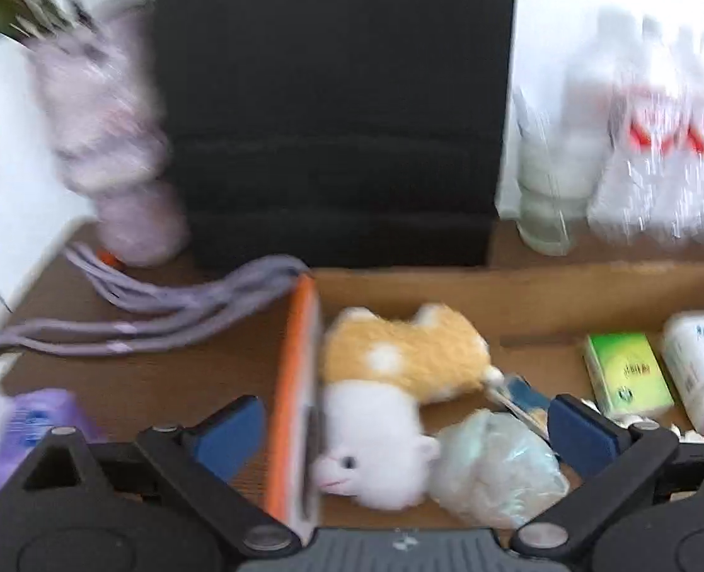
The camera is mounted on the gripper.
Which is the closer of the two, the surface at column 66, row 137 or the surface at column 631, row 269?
The surface at column 631, row 269.
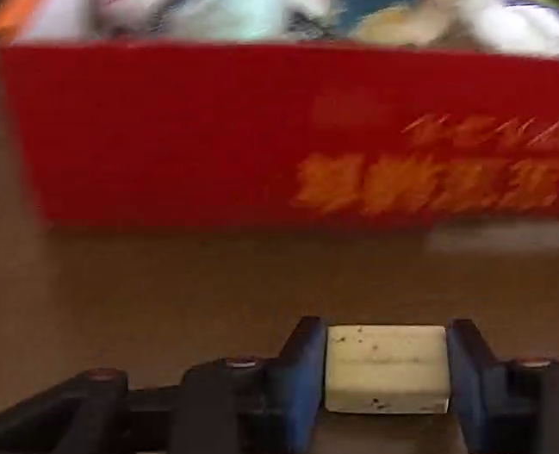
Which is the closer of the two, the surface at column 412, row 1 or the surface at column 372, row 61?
The surface at column 372, row 61.
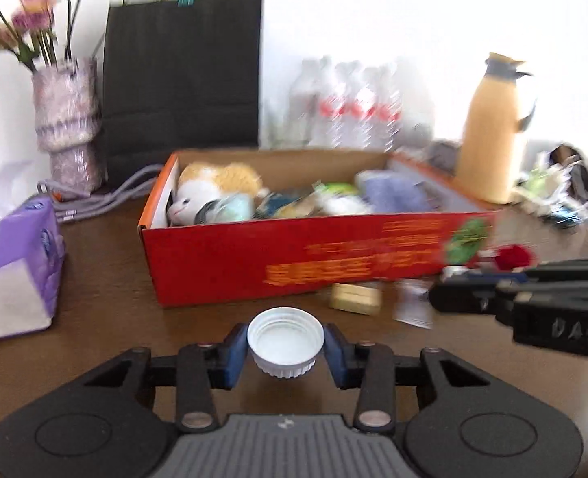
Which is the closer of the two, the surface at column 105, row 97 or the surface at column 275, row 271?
The surface at column 275, row 271.
